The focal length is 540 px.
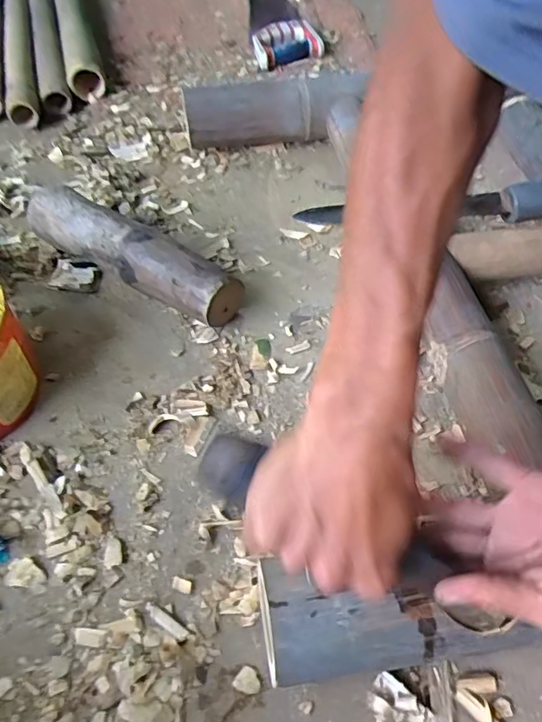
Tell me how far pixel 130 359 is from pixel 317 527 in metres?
0.324

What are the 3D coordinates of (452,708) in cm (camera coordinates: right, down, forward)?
(12.1, 23.2, 36.3)

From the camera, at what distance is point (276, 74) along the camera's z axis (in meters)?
0.875

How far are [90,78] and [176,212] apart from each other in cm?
33.1

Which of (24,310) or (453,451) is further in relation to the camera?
(24,310)

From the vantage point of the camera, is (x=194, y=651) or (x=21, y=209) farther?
(x=21, y=209)

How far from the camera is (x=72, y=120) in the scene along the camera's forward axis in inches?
32.14

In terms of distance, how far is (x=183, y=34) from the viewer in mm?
978

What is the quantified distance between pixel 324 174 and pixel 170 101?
11.70 inches

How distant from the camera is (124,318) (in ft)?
1.852

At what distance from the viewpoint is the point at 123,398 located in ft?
1.680

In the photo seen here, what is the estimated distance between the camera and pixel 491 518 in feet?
1.066

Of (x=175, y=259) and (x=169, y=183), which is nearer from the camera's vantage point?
(x=175, y=259)

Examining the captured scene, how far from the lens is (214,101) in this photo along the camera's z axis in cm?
68.1

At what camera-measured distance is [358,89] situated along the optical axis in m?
0.695

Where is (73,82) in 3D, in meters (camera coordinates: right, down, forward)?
(-0.298, -0.420, 0.820)

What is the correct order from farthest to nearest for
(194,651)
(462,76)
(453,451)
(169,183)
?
(169,183), (194,651), (453,451), (462,76)

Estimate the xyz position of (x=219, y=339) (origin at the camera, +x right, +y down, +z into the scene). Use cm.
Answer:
(-5.2, -2.2, 55.2)

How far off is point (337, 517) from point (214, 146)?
1.993 feet

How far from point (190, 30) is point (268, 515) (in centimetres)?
97.6

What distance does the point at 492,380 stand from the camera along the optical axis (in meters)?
0.445

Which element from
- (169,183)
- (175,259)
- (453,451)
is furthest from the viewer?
(169,183)

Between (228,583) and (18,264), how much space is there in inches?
16.90
